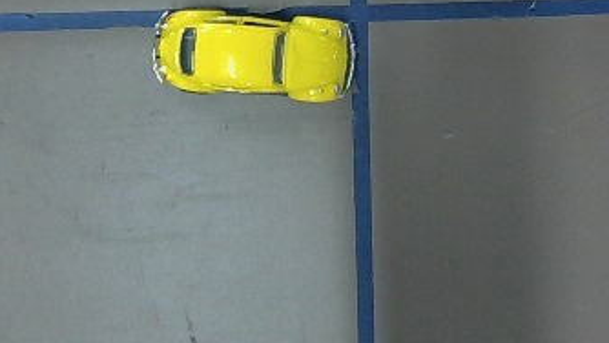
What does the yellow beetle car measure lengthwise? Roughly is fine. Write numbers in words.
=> One hundred twelve millimetres.
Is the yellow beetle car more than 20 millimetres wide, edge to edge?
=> Yes.
